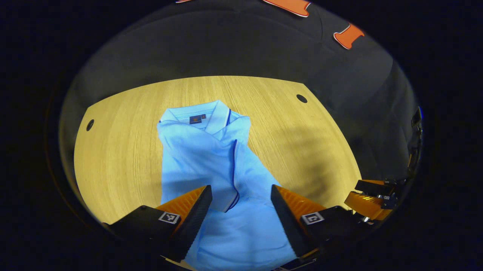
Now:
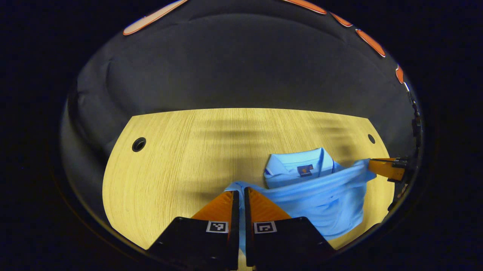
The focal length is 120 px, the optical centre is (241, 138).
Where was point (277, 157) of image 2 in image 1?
[170, 110]
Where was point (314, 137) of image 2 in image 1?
[214, 90]
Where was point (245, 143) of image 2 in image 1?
[152, 102]
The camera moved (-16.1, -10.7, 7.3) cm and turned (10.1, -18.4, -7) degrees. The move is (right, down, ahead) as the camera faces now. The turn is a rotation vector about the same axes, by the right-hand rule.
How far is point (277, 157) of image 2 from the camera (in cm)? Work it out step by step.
In image 1: (170, 110)
Lens distortion: too large to triangulate
Depth ≈ 26.1 cm
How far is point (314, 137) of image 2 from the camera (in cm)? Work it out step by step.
In image 1: (214, 90)
Lens distortion: too large to triangulate
Depth ≈ 30.7 cm
